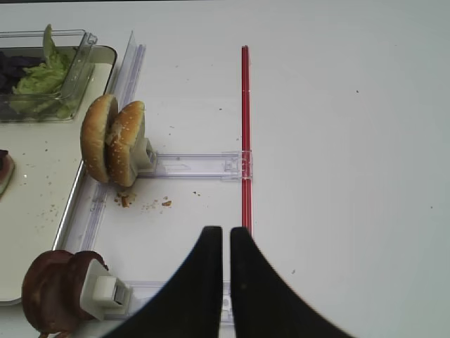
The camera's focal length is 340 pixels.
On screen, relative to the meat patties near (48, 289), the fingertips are higher.
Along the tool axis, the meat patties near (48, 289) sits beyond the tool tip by 0.10 meters.
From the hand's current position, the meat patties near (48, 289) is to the left.
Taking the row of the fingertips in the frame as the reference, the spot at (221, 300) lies below it.
